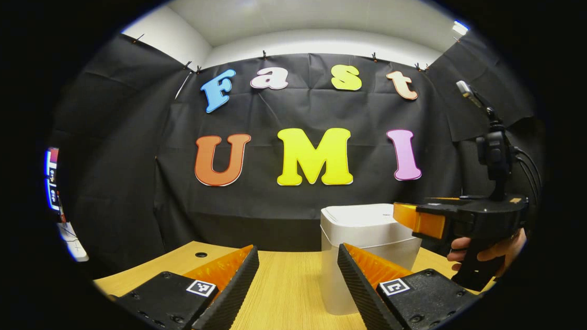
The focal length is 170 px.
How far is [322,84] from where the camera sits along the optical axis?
77.8cm

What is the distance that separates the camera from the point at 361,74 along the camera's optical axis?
78.8cm

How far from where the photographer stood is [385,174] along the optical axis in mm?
648

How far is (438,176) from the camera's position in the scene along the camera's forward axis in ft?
1.980

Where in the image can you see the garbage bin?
[340, 282]

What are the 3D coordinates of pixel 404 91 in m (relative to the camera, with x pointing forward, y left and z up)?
(0.723, -0.632, 0.510)

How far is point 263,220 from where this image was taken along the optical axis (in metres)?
0.630

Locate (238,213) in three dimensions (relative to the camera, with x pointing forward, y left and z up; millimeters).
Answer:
(642, 234, -227)

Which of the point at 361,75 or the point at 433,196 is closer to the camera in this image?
the point at 433,196

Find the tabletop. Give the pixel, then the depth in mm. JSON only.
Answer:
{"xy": [287, 298], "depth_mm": 281}

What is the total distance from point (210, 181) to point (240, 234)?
0.289 m

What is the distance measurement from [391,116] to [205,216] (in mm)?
1046

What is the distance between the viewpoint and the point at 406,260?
184 millimetres

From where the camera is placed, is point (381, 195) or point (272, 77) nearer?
point (381, 195)

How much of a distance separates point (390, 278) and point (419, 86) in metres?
1.119

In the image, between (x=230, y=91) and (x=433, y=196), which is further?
(x=230, y=91)

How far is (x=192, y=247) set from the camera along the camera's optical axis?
0.537 m

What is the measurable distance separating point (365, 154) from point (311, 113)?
0.320 meters

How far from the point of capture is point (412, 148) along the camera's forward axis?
0.659 meters
